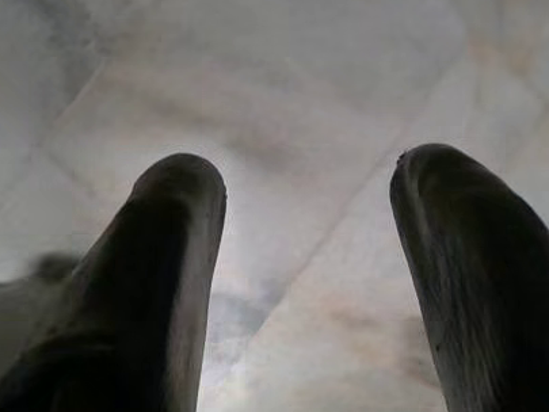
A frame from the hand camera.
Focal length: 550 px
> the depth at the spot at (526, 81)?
around 30.2in
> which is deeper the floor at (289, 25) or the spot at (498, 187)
the floor at (289, 25)
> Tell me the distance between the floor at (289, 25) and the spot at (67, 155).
around 11.8in
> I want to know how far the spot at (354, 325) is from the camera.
around 27.2in
